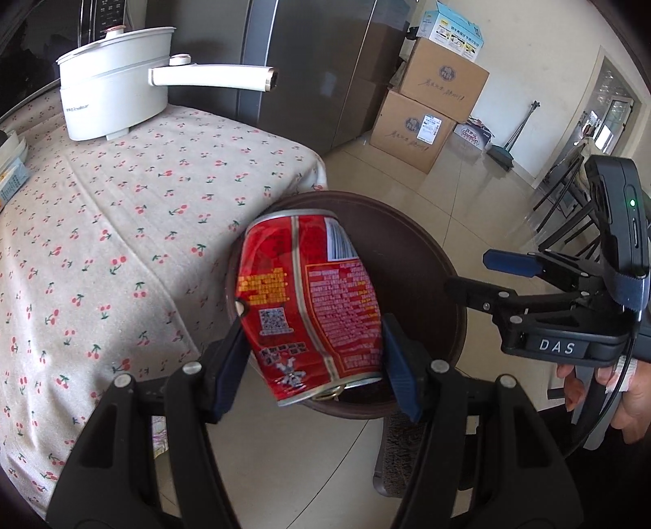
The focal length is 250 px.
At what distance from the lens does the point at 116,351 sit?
4.71 inches

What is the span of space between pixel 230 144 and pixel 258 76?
4.09 inches

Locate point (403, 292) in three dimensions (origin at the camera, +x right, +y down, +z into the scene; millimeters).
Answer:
(132, 54, 352)

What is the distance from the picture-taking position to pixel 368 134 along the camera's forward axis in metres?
1.140

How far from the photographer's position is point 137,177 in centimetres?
22.3

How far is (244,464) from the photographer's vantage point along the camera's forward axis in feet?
0.997

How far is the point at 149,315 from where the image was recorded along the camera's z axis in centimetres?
14.5

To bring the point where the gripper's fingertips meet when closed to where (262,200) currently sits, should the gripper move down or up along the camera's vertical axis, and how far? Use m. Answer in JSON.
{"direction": "up", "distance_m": 0.088}

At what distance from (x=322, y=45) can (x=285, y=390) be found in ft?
2.127

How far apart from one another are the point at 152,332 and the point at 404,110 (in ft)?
3.717

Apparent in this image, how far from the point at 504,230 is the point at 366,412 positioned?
1.227 metres

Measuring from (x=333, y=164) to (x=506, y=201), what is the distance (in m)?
1.198

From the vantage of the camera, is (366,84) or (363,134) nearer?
(366,84)

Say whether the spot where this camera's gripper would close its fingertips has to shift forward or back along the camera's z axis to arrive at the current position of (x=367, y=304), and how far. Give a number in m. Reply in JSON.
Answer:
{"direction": "back", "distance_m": 0.026}

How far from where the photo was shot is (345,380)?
0.274 ft

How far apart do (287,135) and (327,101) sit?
7.48 inches

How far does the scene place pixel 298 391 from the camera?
0.082 metres

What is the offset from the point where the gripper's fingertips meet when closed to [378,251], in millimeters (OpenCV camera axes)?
(92, -41, 224)

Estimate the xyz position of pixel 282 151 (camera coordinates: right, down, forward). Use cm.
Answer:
(-4.1, -13.5, 30.3)

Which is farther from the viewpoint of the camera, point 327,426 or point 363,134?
point 363,134

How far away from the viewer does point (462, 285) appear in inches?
5.61

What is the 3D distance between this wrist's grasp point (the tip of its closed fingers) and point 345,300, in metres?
0.034

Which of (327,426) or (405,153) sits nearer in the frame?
(327,426)

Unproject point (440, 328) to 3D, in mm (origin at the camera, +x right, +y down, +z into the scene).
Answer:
(151, 87, 264)

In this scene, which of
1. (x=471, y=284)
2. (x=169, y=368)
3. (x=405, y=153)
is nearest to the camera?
(x=471, y=284)

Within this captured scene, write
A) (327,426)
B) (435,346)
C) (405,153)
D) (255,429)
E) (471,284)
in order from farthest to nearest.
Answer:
1. (405,153)
2. (327,426)
3. (255,429)
4. (435,346)
5. (471,284)

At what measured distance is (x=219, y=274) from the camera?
208 mm
